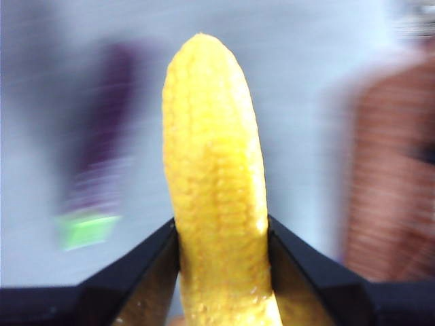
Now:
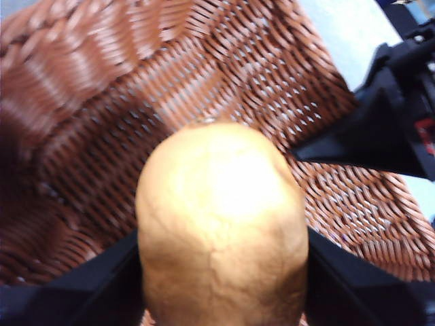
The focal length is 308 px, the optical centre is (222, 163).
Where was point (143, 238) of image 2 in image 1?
moved
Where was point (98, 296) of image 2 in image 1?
on the gripper
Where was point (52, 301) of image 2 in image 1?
on the gripper
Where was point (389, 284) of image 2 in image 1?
on the gripper
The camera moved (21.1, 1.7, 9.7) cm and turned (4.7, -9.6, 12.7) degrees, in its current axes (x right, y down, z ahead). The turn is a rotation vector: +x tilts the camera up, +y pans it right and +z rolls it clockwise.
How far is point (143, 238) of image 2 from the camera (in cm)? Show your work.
Match in image 1: it moved, so can't triangulate
Depth by eye ~ 9.7 cm
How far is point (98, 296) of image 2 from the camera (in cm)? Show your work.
Match in image 1: it moves with the camera, so can't triangulate
Depth by eye ~ 9.1 cm
